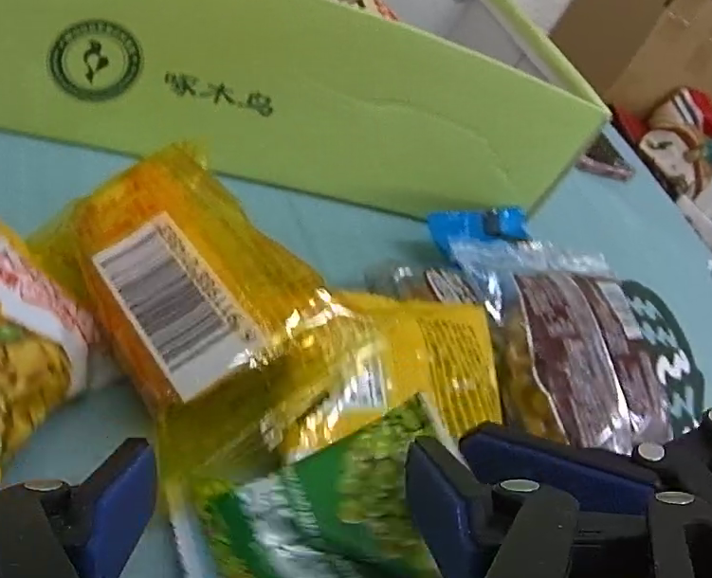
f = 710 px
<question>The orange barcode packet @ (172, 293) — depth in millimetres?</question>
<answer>174mm</answer>
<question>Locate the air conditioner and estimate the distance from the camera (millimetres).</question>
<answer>I can't answer that: there isn't an air conditioner in the photo.</answer>
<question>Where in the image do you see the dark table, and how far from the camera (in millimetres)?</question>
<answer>I don't see any dark table in this image.</answer>
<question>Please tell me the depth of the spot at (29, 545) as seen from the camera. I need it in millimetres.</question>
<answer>77mm</answer>
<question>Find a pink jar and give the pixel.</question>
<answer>I don't see the pink jar anywhere in the frame.</answer>
